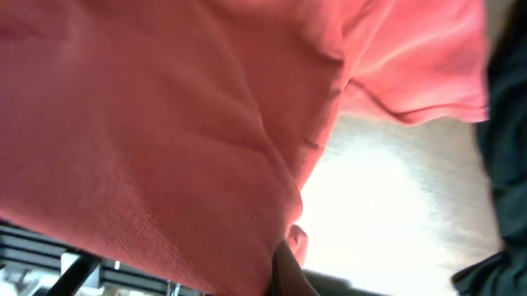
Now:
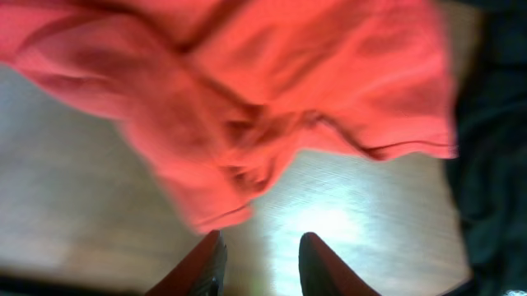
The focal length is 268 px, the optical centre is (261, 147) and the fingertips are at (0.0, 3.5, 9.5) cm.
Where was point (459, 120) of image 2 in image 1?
[492, 82]
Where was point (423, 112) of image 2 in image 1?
[456, 73]
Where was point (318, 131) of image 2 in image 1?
[349, 93]
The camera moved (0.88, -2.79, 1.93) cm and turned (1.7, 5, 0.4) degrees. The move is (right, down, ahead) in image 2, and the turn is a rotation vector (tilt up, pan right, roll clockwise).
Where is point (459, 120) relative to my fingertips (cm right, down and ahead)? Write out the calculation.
Match in image 1: (492, 82)
Lens distortion: small
With the camera's turn undone = (492, 82) rotated by (-1.7, -5, -0.4) degrees = (452, 93)
Parallax in y = 93 - 120 = -27 px
Pixels from centre = 93 - 147 = -54 px
Depth = (focal length * move down - pixels from centre * move ahead) / parallax = (268 * (-2.79) - (-54) * 1.93) / (-27) = (-747.72 - (-104.22)) / (-27) = -643.5 / (-27) = 23.8 cm
Right of the camera ~ 17.8 cm
Down from the camera ~ -2.5 cm
From the fingertips = (right, down, depth) - fingertips = (17.8, -2.5, 23.8) - (0.0, 3.5, 9.5) = (17.8, -6.0, 14.3) cm
Between the fingers? no
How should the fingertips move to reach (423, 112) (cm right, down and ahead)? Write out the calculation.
Match in image 1: (456, 73)
Lens distortion: small
With the camera's turn undone = (456, 73) rotated by (-1.7, -5, -0.4) degrees = (421, 84)
Parallax in y = 84 - 112 = -28 px
Pixels from centre = 84 - 147 = -63 px
Depth = (focal length * move down - pixels from centre * move ahead) / parallax = (268 * (-2.79) - (-63) * 1.93) / (-28) = (-747.72 - (-121.59)) / (-28) = -626.13 / (-28) = 22.4 cm
Right of the camera ~ 13.7 cm
Down from the camera ~ -3.0 cm
From the fingertips = (right, down, depth) - fingertips = (13.7, -3.0, 22.4) - (0.0, 3.5, 9.5) = (13.7, -6.5, 12.9) cm
Between the fingers? no
